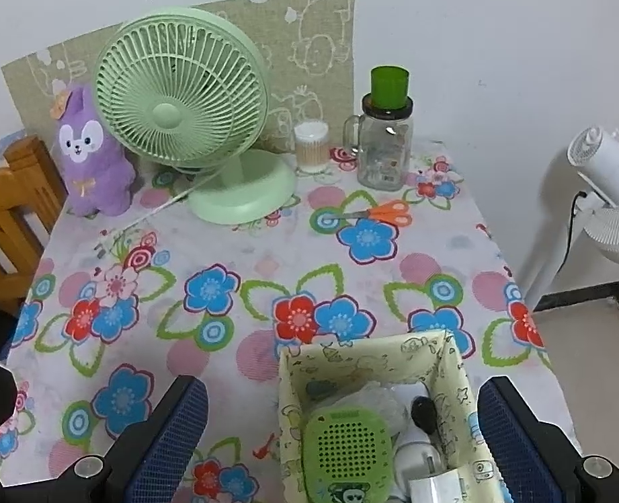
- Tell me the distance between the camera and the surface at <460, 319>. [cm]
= 46.5
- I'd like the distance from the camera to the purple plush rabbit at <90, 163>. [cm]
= 58.3
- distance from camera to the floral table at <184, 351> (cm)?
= 46.6
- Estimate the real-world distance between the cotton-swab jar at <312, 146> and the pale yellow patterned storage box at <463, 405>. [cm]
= 45.7
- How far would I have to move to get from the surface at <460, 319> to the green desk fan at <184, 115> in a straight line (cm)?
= 39.4
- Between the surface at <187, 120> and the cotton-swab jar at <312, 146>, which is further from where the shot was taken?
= cotton-swab jar at <312, 146>
